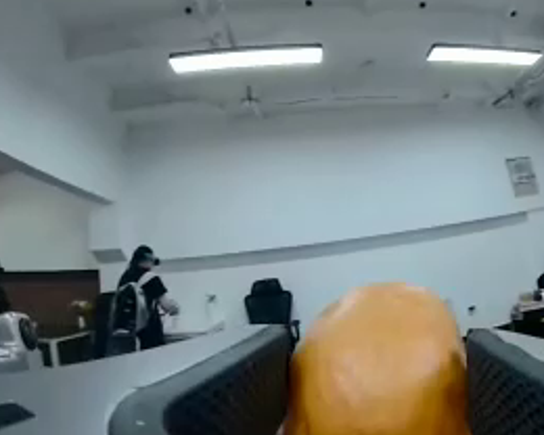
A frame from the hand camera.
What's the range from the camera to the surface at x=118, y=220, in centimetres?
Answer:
~385.4cm
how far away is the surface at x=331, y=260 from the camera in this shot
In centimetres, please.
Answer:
~363.9cm
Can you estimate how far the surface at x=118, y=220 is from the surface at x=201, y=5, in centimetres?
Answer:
~257.0cm
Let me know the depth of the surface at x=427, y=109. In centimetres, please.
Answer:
~366.4cm
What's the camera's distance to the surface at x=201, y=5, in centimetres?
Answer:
~245.0cm
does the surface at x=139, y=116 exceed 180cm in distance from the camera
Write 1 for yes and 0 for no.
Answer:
1
